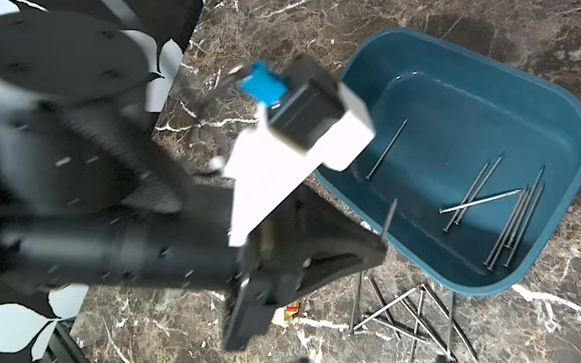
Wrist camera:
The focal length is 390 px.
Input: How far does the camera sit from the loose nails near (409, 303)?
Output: I'd say 36.3 cm.
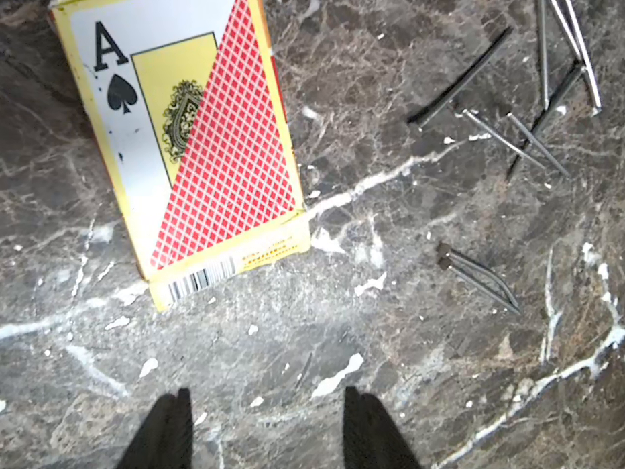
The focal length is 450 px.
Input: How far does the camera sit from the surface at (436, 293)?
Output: I'd say 25.2 cm.
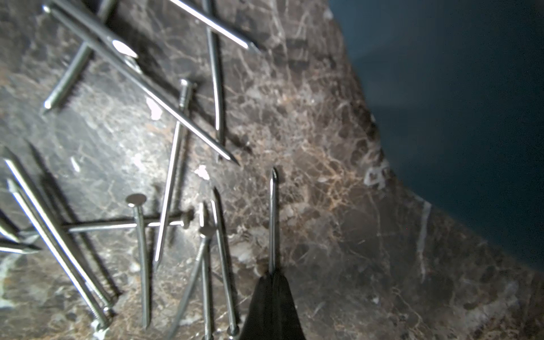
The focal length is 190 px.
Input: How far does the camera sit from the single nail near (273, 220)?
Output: I'd say 8.8 cm.
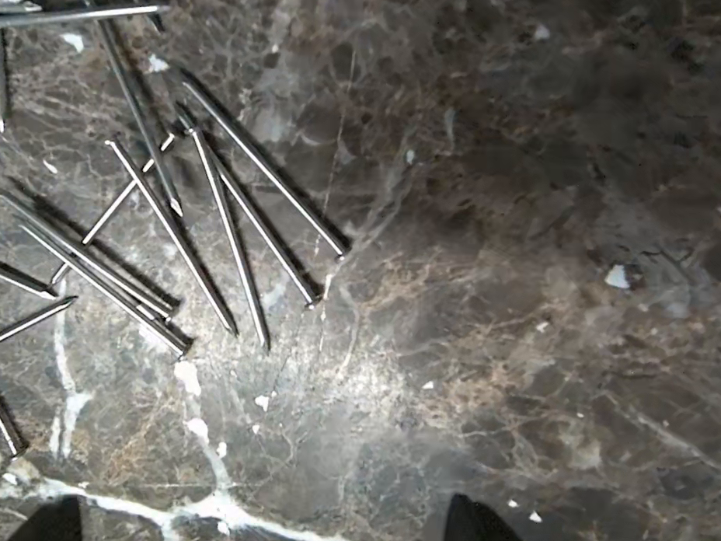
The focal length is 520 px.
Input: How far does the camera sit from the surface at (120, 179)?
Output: I'd say 16.1 cm.
